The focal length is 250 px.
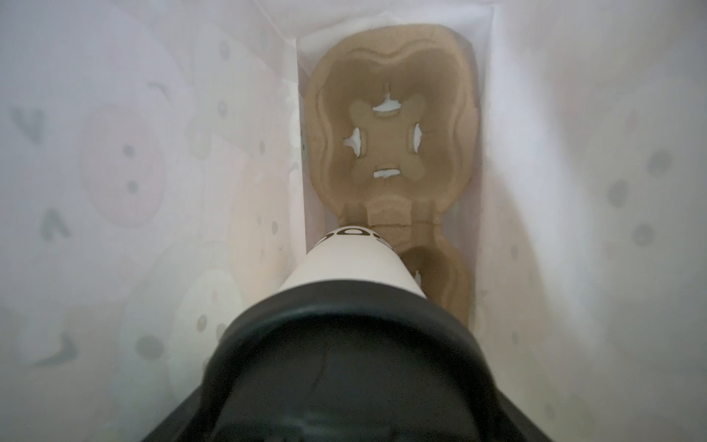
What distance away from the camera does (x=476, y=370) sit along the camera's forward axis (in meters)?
0.066

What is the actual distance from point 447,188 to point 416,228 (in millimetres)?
32

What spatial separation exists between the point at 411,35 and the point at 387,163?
0.070 m

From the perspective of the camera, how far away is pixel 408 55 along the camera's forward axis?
0.474ft

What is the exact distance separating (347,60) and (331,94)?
2.0 centimetres

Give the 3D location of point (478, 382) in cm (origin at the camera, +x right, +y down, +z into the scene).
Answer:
(3.5, 3.7, 6.6)

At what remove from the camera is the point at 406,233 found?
0.581 feet

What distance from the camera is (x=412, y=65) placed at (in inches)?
5.83

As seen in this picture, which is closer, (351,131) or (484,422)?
(484,422)

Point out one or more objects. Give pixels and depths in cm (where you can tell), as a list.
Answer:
- brown pulp cup carrier (390,134): 17.4 cm
- black sip lid (344,363)
- takeout coffee (352,264)

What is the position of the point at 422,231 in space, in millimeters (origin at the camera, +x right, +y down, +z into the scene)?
(53, -2, 176)

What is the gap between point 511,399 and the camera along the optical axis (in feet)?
0.548

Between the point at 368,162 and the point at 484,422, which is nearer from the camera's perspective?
the point at 484,422

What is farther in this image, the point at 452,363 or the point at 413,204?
the point at 413,204

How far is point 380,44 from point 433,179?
3.30 inches

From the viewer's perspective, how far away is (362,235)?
5.37 inches

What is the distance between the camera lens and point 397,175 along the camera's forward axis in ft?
0.578

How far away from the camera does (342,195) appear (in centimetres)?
18.1
